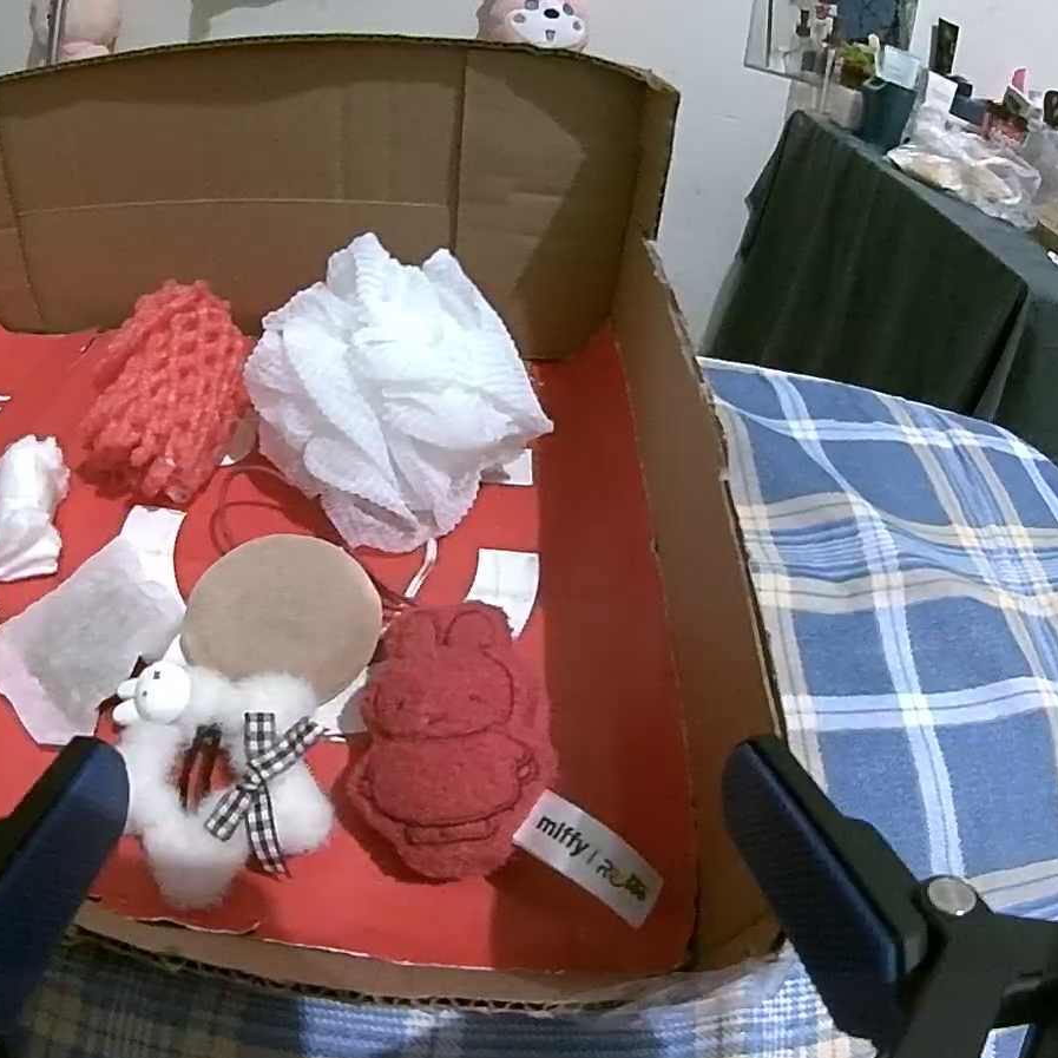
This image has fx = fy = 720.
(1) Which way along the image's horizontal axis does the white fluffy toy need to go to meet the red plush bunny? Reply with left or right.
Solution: Right
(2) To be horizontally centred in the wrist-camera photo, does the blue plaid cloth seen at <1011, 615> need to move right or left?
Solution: Left
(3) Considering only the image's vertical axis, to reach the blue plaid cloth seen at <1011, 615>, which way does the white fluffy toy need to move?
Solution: Up
